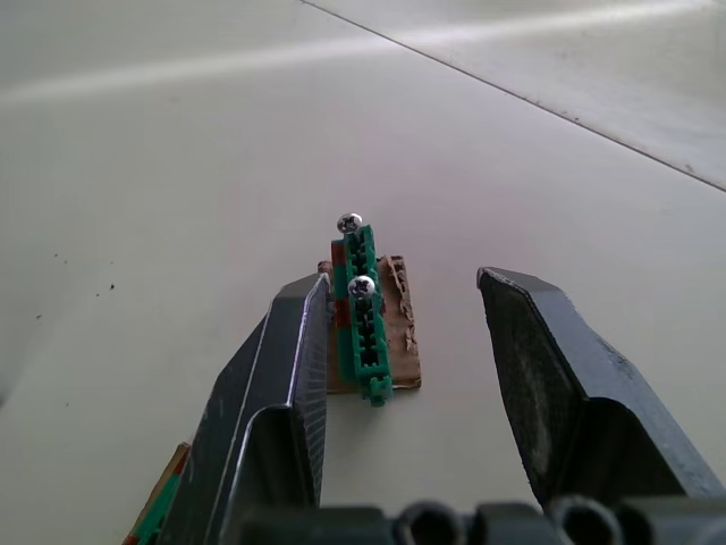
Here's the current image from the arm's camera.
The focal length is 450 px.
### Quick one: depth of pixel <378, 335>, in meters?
0.097 meters

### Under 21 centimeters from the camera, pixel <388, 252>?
Yes

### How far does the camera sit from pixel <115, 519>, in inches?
3.6 inches

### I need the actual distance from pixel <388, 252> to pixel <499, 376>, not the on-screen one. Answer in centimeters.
5.0 centimeters

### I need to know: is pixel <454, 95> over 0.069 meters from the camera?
Yes

